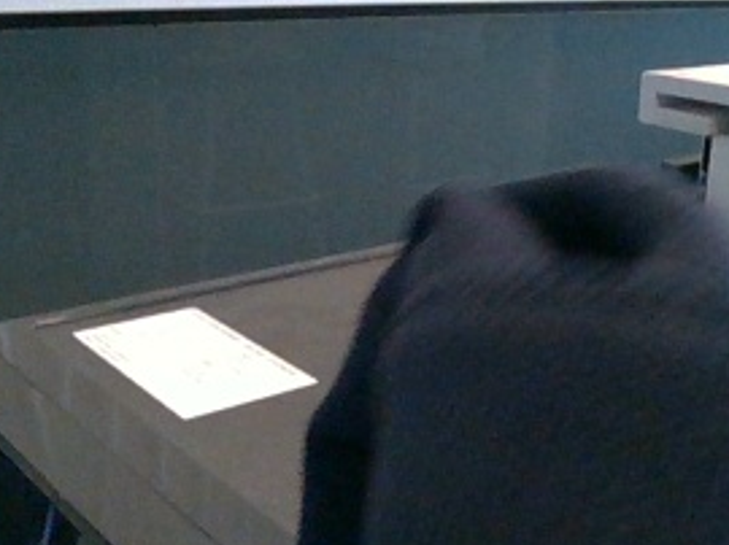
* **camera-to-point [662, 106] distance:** 84.7 cm
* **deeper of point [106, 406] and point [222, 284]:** point [222, 284]
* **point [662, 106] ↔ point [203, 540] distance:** 58.3 cm
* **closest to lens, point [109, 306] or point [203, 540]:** point [203, 540]
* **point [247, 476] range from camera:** 44.9 cm
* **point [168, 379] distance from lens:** 54.1 cm
